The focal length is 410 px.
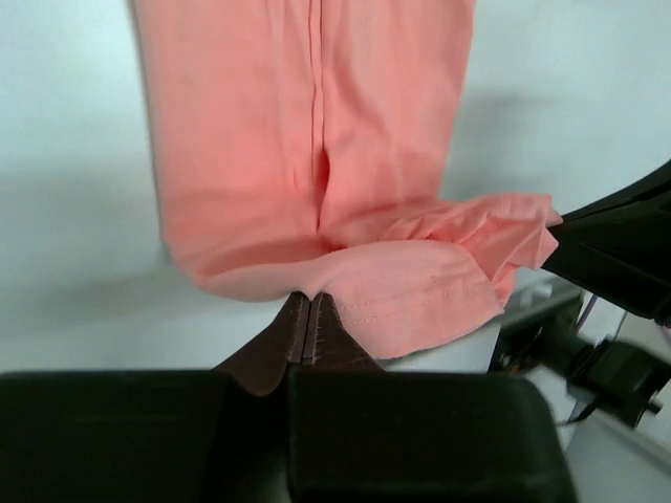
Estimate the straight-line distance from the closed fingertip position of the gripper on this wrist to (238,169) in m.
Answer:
0.12

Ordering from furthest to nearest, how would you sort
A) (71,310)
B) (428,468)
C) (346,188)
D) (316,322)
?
1. (346,188)
2. (71,310)
3. (316,322)
4. (428,468)

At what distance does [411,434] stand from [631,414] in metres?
0.52

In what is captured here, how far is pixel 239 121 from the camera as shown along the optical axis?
0.22 meters

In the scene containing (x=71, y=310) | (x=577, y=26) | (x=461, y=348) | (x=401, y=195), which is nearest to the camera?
(x=71, y=310)

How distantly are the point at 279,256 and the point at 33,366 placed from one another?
0.15 m

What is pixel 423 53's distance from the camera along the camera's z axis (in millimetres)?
273

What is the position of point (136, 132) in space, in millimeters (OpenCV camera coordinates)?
(-93, -60, 200)

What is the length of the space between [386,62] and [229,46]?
0.336ft

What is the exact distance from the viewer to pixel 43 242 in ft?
0.65

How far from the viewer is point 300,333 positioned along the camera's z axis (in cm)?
10.2

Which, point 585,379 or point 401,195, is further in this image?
point 585,379

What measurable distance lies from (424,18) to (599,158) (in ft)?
1.05

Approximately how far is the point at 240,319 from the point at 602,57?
411 millimetres

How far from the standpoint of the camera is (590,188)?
47.9 centimetres

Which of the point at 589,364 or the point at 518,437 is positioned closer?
the point at 518,437

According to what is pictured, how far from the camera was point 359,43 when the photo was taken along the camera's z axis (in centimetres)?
24.1

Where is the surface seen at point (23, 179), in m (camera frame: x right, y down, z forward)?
(-0.137, -0.034, 0.183)

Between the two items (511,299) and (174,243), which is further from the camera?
(511,299)

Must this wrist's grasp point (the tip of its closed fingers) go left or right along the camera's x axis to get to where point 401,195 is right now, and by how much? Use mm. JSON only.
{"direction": "right", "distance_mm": 59}

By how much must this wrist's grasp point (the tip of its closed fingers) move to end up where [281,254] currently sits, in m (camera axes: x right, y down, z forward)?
(-0.024, -0.018, 0.111)

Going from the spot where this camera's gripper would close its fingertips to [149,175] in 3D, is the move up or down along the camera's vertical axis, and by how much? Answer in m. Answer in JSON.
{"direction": "up", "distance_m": 0.058}

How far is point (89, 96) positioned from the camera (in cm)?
18.4

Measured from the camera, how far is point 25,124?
0.576 ft

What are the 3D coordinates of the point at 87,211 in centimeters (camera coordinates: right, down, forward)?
(-11.9, -2.2, 20.2)

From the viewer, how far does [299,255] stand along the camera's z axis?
26.8 centimetres

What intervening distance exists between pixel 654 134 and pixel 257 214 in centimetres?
54.7
